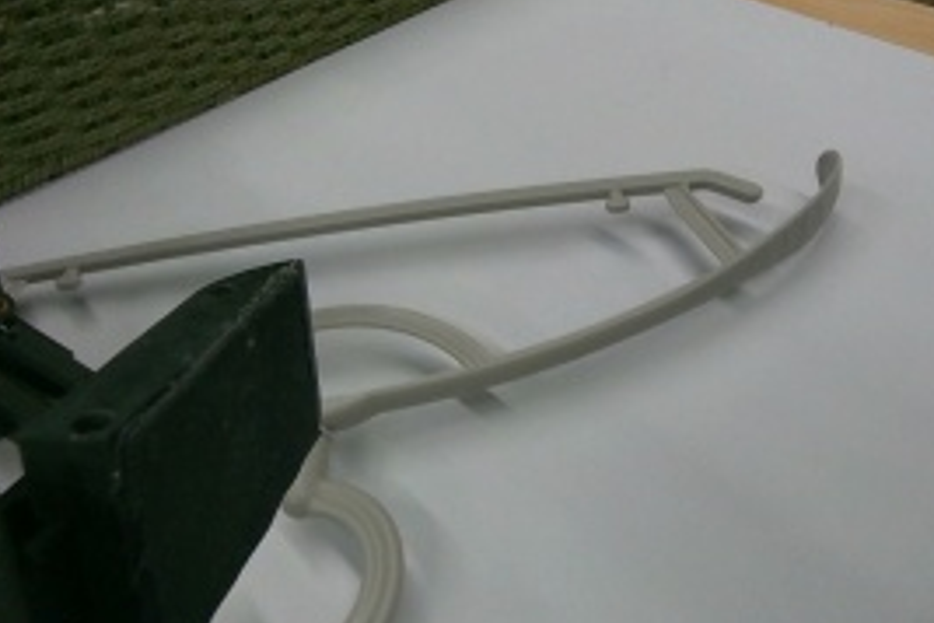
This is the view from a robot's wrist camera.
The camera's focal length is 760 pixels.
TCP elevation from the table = 0.139 meters.
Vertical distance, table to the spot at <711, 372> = 0.000 meters.
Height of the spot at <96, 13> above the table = 0.069 meters.
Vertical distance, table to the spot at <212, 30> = 0.041 meters.
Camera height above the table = 0.221 meters.
